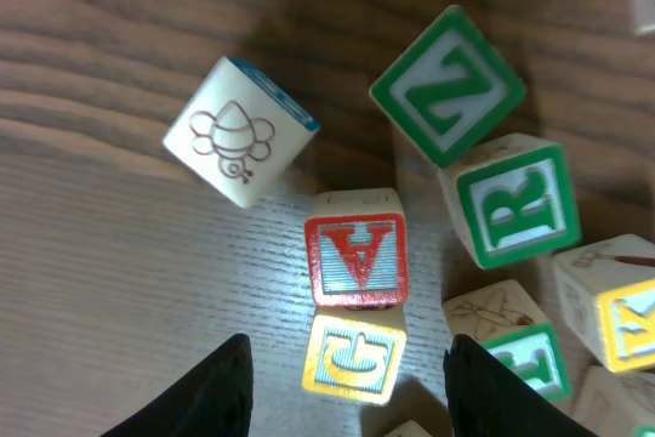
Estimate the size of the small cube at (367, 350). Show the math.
Real span ~ 3.0 cm
Opposite edges: (309, 340), (401, 357)
Span in pixels = sqrt((401 - 309)**2 + (357 - 340)**2) = 94 px
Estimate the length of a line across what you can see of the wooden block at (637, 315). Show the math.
Real span ~ 4.3 cm
Opposite edges: (621, 235), (648, 366)
Span in pixels = sqrt((648 - 621)**2 + (366 - 235)**2) = 134 px
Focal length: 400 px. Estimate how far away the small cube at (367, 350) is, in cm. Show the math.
Distance from the camera = focal length * real span / span in pixels = 400 * 3.0 / 94 = 12.8 cm
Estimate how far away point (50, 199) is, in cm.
14.6
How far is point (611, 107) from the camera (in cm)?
12.8
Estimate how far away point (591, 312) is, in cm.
12.3
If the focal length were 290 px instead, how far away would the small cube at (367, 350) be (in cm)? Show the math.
Distance from the camera = focal length * real span / span in pixels = 290 * 3.0 / 94 = 9.3 cm
